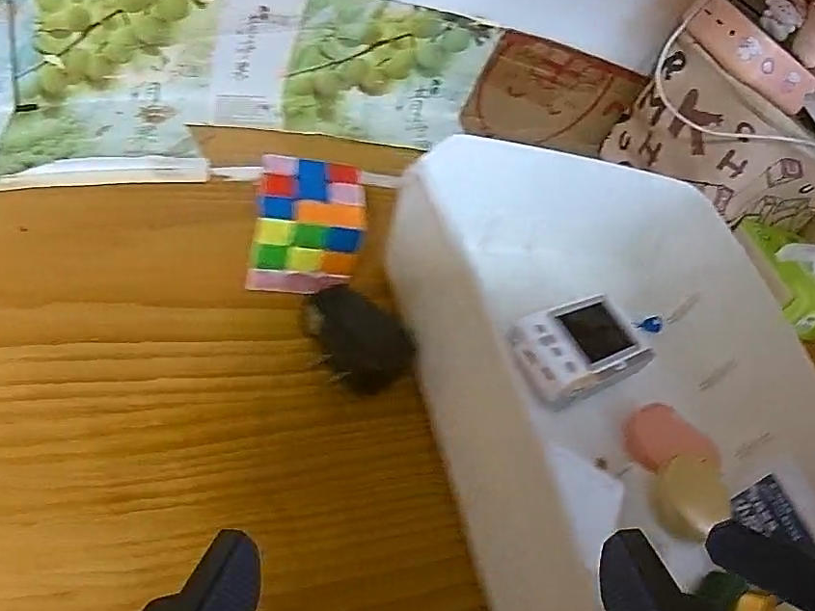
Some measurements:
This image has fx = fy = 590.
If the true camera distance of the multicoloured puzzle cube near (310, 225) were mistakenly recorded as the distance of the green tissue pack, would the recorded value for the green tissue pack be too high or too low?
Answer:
too low
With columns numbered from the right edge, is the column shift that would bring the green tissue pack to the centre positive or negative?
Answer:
positive
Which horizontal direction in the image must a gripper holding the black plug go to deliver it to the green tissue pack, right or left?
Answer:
right
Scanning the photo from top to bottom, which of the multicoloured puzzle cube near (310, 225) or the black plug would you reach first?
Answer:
the multicoloured puzzle cube
